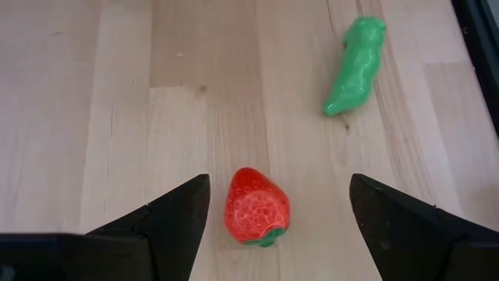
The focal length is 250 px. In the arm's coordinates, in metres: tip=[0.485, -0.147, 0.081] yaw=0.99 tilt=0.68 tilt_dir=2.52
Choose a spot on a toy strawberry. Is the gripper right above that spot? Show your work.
Toy strawberry: pixel (256, 206)
Going straight down, the gripper lands at: (267, 197)
Error right in the picture: about -0.007 m
Error up in the picture: about -0.004 m
Picture right, in the arm's axes = (cos(yaw), sin(yaw)) = (cos(0.99), sin(0.99)) = (0.549, 0.836)
Picture up, in the arm's axes = (-sin(yaw), cos(yaw)) = (-0.836, 0.549)
Move = error right * picture right + error up * picture up = -0.007 * (0.549, 0.836) + (-0.004) * (-0.836, 0.549) = (0.000, -0.008) m
New position = tip + move = (0.485, -0.147) + (0.000, -0.008) = (0.485, -0.155) m
Length of the move = sqrt(0.000^2 + (-0.008)^2) = 0.008 m
Lined up (within 0.02 m)? 0.008 < 0.02, so yes
